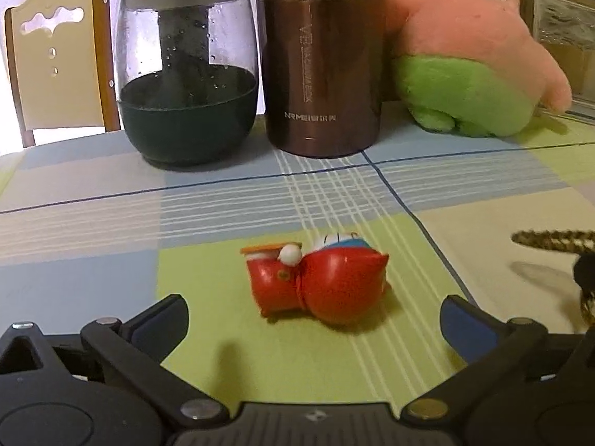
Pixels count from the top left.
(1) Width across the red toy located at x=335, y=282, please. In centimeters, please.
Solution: It measures about 3.6 centimeters.
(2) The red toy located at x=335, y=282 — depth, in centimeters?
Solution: It's about 16.8 centimeters away.
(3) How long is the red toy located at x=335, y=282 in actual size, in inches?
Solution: It measures roughly 2.5 inches.
